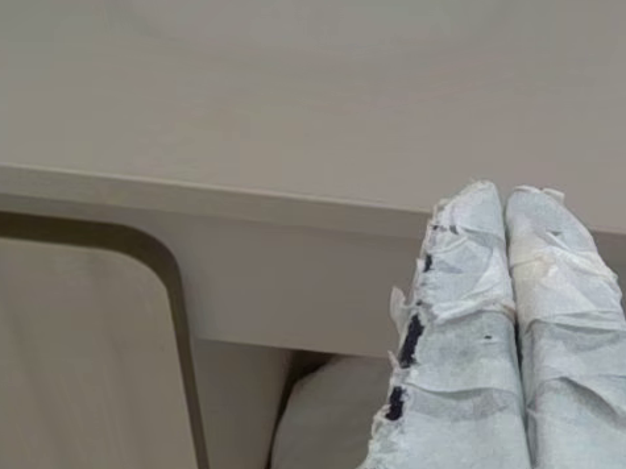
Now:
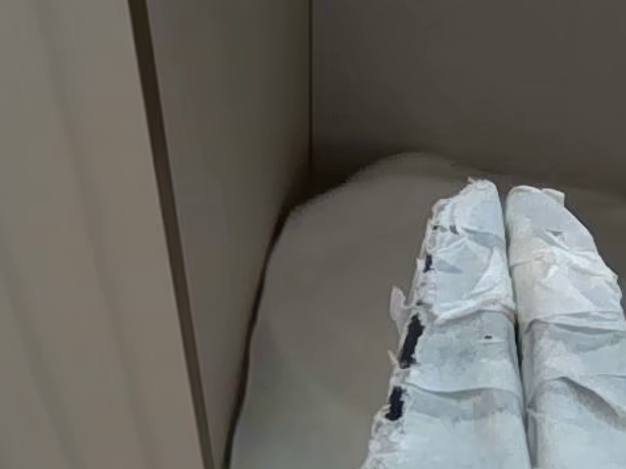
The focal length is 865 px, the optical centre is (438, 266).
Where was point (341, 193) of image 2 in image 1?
[335, 364]
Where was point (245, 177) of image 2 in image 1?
[257, 397]
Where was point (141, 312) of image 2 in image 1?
out of view
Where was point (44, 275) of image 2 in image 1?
out of view
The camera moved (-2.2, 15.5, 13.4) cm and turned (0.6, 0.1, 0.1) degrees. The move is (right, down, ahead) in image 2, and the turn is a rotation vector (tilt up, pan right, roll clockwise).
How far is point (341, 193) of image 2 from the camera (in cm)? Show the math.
Same point in image 1: (335, 364)
Lens distortion: small
Without the rotation = (335, 364) rotated by (-0.6, -0.1, -0.1) degrees = (334, 373)
Disparity in y = 373 − 193 = 180 px
Pixels from centre = 373 − 266 = 107 px
Depth = (focal length × move down − pixels from centre × move ahead) / disparity = (865 × 15.5 − 107 × 13.4) / 180 = (13407.5 − 1433.8) / 180 = 11973.7 / 180 = 66.5 cm
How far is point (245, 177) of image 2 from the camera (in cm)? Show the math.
Same point in image 1: (257, 397)
Lens distortion: small
Without the rotation = (257, 397) rotated by (-0.6, -0.1, -0.1) degrees = (255, 407)
Disparity in y = 407 − 177 = 230 px
Pixels from centre = 407 − 266 = 141 px
Depth = (focal length × move down − pixels from centre × move ahead) / disparity = (865 × 15.5 − 141 × 13.4) / 230 = (13407.5 − 1889.4) / 230 = 11518.1 / 230 = 50.1 cm
